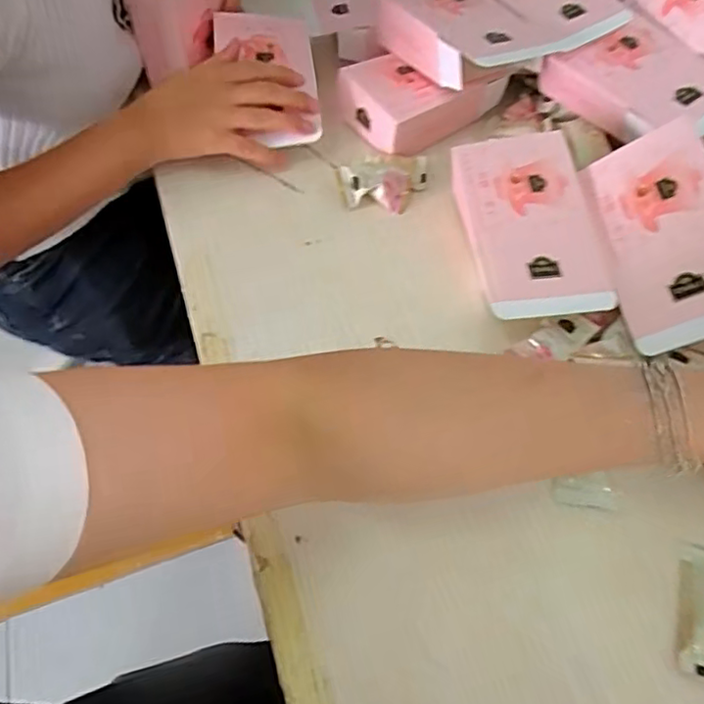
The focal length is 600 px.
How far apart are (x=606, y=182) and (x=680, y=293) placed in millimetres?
102

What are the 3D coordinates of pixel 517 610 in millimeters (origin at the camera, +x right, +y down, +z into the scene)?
(88, 137, 319)

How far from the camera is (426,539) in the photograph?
343mm

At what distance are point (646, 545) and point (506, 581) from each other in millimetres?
82

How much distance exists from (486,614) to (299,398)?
162 millimetres

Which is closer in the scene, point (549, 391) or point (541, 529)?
point (549, 391)

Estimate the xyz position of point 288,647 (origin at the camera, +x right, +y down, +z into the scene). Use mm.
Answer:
(-32, 151, 314)

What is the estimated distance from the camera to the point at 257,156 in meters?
0.517

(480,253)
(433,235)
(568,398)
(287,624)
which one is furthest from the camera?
(433,235)

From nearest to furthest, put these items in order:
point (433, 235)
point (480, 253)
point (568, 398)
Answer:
1. point (568, 398)
2. point (480, 253)
3. point (433, 235)

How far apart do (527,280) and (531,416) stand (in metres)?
0.163

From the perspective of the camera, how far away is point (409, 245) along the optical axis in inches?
18.50

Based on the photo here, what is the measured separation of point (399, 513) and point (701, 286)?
23.7cm

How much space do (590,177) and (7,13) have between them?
435 millimetres

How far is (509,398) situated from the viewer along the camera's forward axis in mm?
260

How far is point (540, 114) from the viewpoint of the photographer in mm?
548

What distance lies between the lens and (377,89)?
0.524m

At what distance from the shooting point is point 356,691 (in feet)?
0.995

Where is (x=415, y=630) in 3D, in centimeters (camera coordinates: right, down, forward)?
(3.4, 14.7, 32.0)

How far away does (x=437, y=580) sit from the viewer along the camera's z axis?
332 millimetres

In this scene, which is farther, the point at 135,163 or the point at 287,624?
the point at 135,163

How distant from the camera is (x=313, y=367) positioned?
0.924 ft

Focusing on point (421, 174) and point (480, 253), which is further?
point (421, 174)
